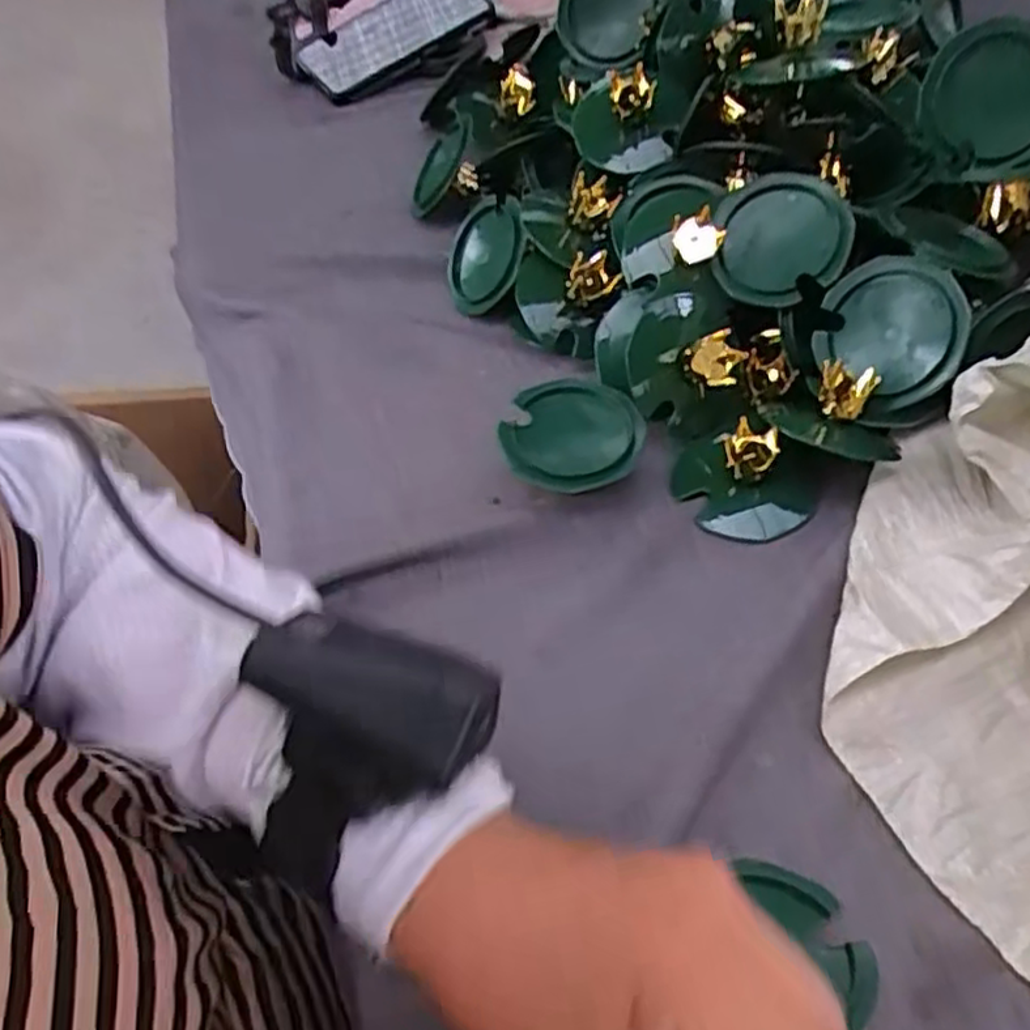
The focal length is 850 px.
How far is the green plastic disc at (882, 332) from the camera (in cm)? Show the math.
Edge pixels: (813, 333), (969, 333)
Actual size ≈ 8.0 cm
Size in pixels = 969 - 813 = 156 px
Depth = focal length * actual size / size in pixels = 850 * 8.0 / 156 = 43.6 cm
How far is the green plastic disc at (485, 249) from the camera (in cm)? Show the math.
Edge pixels: (507, 196), (473, 317)
Actual size ≈ 8.1 cm
Size in pixels = sqrt((507 - 473)^2 + (317 - 196)^2) = 126 px
Depth = focal length * actual size / size in pixels = 850 * 8.1 / 126 = 54.6 cm
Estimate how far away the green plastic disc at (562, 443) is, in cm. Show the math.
Edge pixels: (498, 436), (645, 436)
Actual size ≈ 7.7 cm
Size in pixels = 645 - 498 = 147 px
Depth = focal length * actual size / size in pixels = 850 * 7.7 / 147 = 44.5 cm
